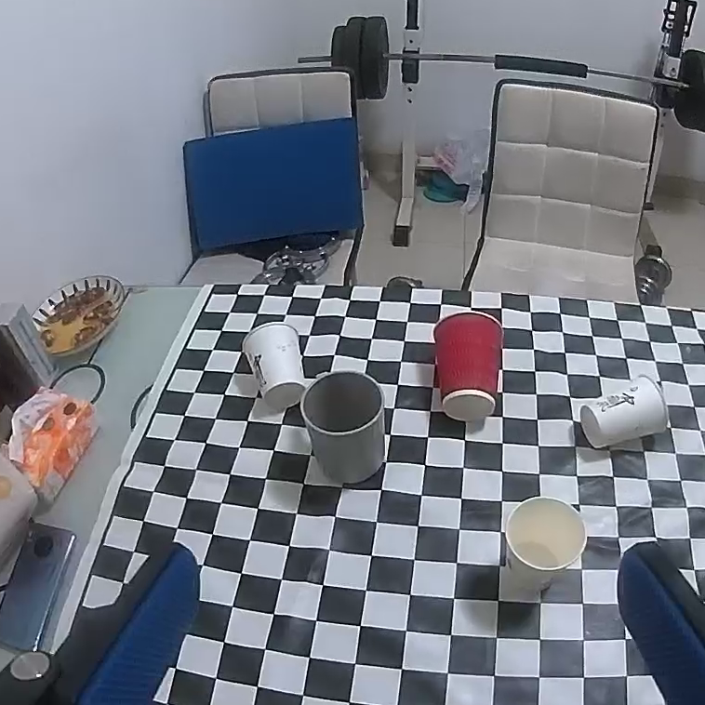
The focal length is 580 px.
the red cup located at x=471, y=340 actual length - 0.134 m
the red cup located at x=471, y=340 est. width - 0.078 m
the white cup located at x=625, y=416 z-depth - 0.623 m
